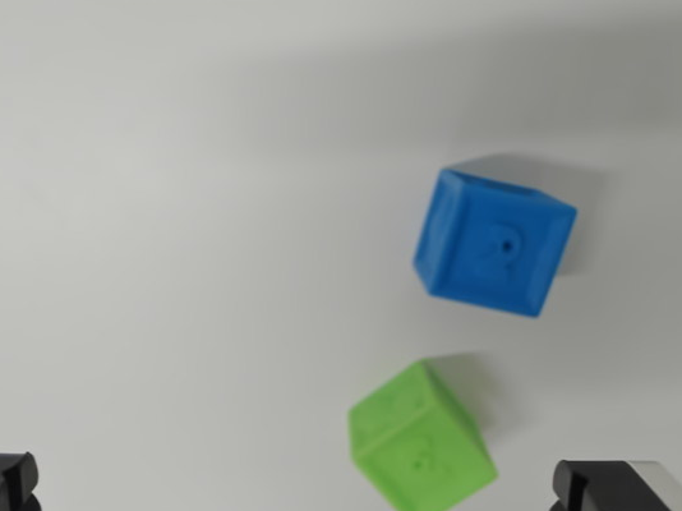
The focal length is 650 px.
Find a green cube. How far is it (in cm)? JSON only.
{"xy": [416, 442], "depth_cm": 33.2}
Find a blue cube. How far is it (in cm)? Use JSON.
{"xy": [493, 238], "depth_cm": 29.8}
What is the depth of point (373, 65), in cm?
32.5
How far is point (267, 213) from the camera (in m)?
0.349
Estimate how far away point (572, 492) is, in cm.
10.4
